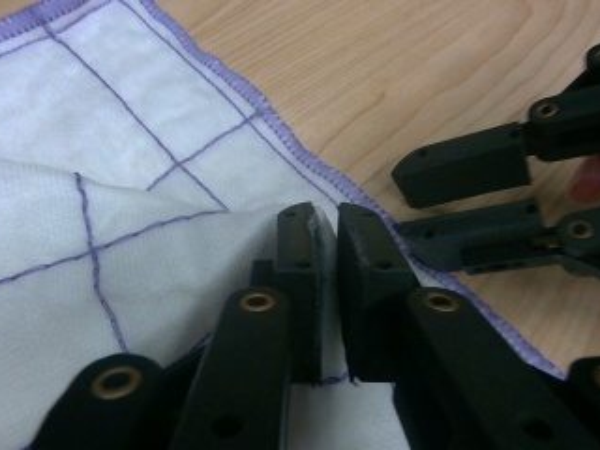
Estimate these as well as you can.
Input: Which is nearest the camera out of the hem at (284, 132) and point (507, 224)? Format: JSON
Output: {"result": "point (507, 224)"}
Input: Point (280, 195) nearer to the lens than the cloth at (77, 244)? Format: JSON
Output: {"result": false}
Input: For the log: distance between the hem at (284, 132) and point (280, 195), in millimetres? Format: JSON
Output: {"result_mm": 30}
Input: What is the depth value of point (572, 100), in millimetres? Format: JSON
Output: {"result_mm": 120}
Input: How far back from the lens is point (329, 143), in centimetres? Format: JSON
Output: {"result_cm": 16.1}
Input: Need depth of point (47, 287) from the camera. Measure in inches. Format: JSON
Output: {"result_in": 3.5}
